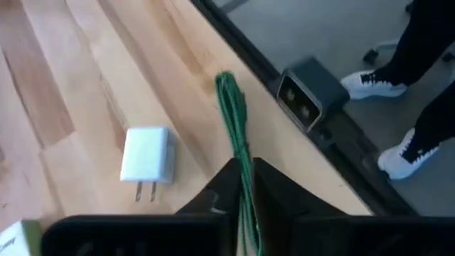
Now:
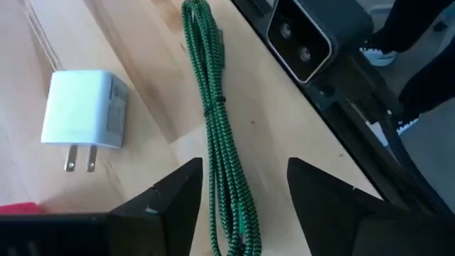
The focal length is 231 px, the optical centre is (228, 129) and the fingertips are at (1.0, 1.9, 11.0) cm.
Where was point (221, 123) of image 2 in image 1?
[246, 162]
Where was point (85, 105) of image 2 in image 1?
[151, 153]
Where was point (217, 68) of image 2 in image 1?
[242, 122]
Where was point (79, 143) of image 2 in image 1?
[148, 180]
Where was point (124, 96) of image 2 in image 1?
[173, 144]
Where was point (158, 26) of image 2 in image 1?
[197, 92]
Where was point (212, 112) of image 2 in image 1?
[240, 155]
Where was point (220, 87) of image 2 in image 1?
[244, 135]
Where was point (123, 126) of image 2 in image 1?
[173, 167]
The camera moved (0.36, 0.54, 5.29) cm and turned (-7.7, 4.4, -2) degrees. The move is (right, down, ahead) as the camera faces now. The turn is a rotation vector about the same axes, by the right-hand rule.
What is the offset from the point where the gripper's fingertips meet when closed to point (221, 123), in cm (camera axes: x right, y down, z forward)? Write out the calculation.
Match in image 1: (246, 162)
Lens distortion: small
Without the rotation = (246, 162) rotated by (7.7, -4.4, 2) degrees = (228, 131)
Disparity in y = 131 - 123 = 8 px, too small to triangulate
Estimated depth ≈ 14.2 cm
Right of the camera = (x - centre x) · depth / focal length = (221 - 228) · 14.2 / 231 = -0.4 cm
Down from the camera = (y - centre y) · depth / focal length = (123 - 129) · 14.2 / 231 = -0.4 cm
Offset = (right, down, depth) - fingertips = (-0.4, -0.4, 14.2) - (1.0, 1.9, 11.0) = (-1.4, -2.3, 3.2) cm
Would closing now pinch that exact spot? no
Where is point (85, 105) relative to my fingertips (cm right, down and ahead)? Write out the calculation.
Match in image 1: (151, 153)
Lens distortion: small
Without the rotation = (151, 153) rotated by (7.7, -4.4, 2) degrees = (131, 119)
Disparity in x = 131 - 85 = 46 px
Pixels from centre = 131 - 228 = -97 px
Depth = (focal length · move right - pixels from centre · move ahead) / disparity = (231 · 0.36 - (-97) · 5.29) / 46 = (83.16 - (-513.13)) / 46 = 596.29 / 46 = 13.0 cm
Right of the camera ≈ -8.2 cm
Down from the camera ≈ -1.4 cm
Offset = (right, down, depth) - fingertips = (-8.2, -1.4, 13.0) - (1.0, 1.9, 11.0) = (-9.2, -3.3, 2.0) cm
Would closing now pinch that exact spot? no
